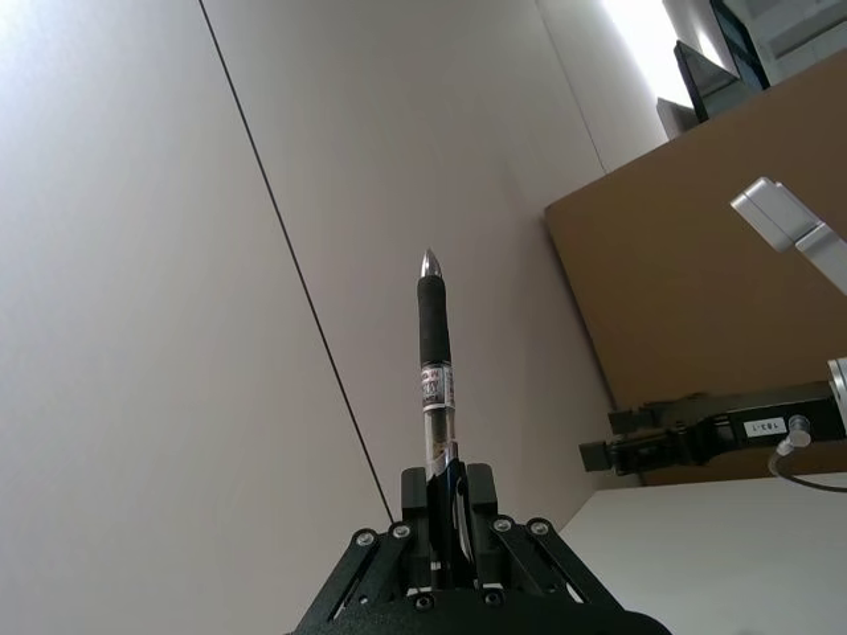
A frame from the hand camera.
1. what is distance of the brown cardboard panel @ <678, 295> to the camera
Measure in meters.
0.835 m
